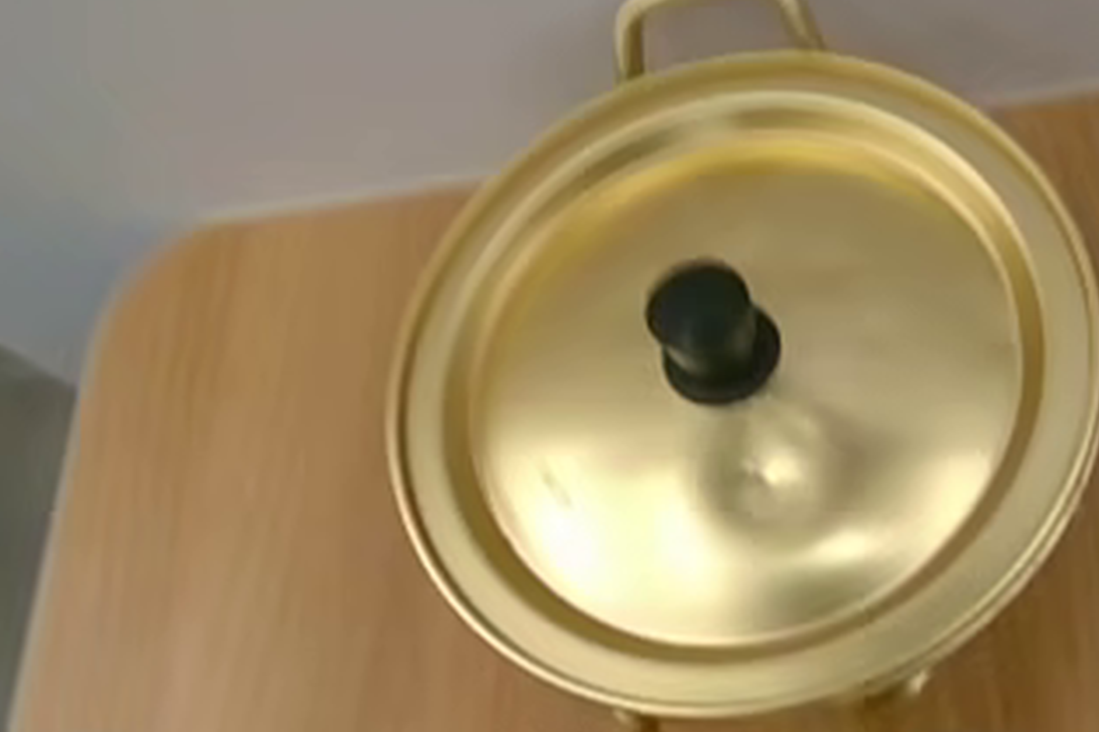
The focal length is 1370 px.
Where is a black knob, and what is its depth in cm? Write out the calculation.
Location: (712, 327)
Endpoints: (665, 276), (753, 394)
Size in the image = √((753 − 665)² + (394 − 276)²) = 147 px
Actual size ≈ 3.3 cm
Depth = focal length × actual size / size in the image = 1370 × 3.3 / 147 = 30.8 cm
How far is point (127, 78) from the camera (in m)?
0.419
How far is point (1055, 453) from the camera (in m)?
0.289
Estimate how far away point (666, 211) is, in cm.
34.2
